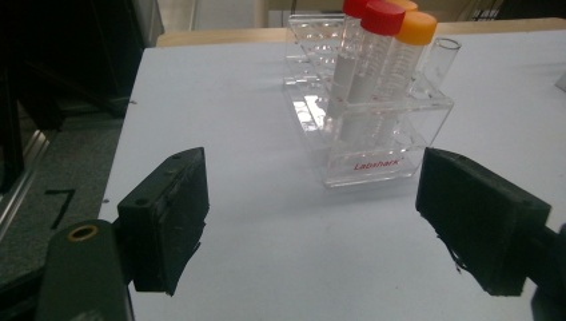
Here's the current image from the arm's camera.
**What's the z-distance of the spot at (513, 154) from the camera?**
It's about 10.4 in away.

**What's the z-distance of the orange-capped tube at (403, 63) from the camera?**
It's about 6.6 in away.

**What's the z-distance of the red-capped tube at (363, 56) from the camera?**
It's about 6.5 in away.

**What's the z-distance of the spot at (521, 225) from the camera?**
It's about 2.6 in away.

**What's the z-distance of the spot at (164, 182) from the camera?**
It's about 2.9 in away.

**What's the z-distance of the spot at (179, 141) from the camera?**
It's about 10.0 in away.

